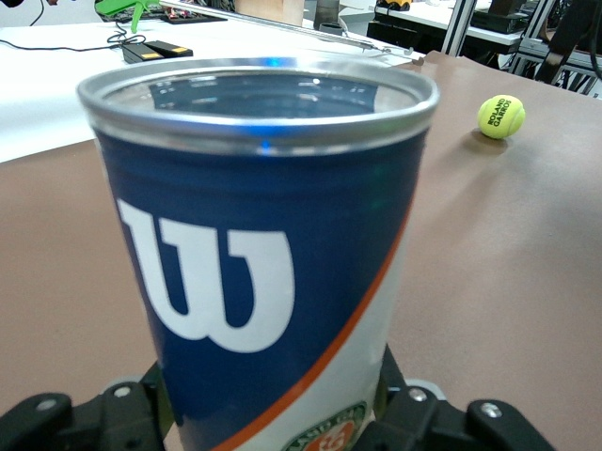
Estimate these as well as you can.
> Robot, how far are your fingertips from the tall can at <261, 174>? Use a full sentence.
The tall can at <261, 174> sits 0.123 m from the gripper's fingertips.
